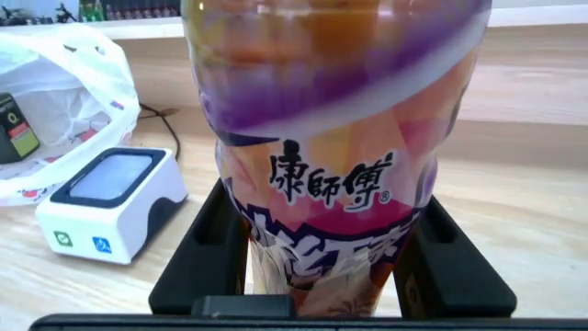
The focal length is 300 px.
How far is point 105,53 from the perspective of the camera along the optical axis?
38.7 cm

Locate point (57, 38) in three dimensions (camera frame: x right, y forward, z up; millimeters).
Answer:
(-291, 370, 160)

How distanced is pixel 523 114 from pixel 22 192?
636 millimetres

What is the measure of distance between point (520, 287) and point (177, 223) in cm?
30.5

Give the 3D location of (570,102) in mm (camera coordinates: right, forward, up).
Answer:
(364, 389, 84)

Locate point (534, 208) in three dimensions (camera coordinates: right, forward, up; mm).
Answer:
(235, 288, -40)

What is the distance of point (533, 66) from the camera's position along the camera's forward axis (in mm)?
381

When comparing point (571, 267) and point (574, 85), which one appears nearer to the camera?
point (571, 267)

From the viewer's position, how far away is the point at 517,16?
1.046 ft

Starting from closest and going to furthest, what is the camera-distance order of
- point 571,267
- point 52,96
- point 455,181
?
point 571,267 → point 455,181 → point 52,96

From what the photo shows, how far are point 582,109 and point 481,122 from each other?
0.114m

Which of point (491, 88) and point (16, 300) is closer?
point (16, 300)

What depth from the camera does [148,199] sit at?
0.880 ft

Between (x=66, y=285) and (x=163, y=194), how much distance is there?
10.8 cm

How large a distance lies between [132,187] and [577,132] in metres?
0.531

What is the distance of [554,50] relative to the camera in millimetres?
365

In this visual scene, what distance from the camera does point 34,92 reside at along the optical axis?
492 mm

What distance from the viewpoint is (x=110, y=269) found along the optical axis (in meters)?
0.267

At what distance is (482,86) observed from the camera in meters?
0.414

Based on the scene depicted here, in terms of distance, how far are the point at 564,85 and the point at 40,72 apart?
2.451 ft

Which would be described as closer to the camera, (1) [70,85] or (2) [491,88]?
(2) [491,88]

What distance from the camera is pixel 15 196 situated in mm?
329

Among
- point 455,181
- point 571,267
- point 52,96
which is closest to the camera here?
point 571,267
